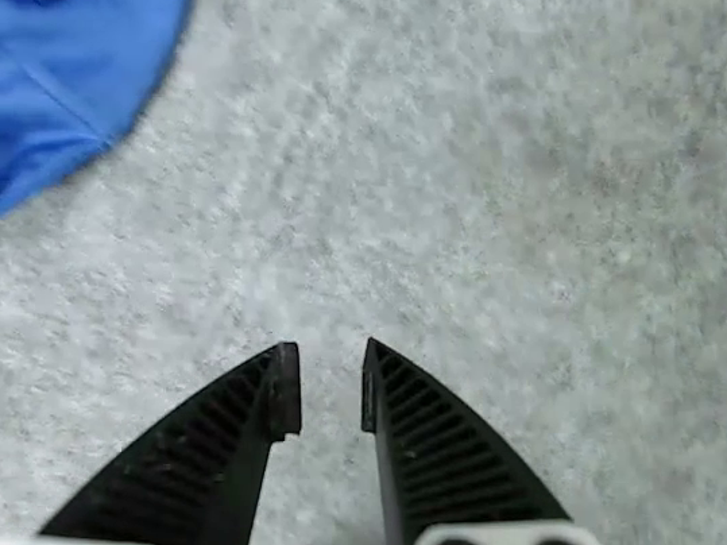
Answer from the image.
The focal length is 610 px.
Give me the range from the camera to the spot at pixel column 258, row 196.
204 millimetres
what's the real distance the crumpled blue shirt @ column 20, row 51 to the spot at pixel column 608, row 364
223 millimetres
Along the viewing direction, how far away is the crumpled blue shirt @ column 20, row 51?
173 millimetres
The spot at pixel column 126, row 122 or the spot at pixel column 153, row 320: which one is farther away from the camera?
the spot at pixel column 153, row 320
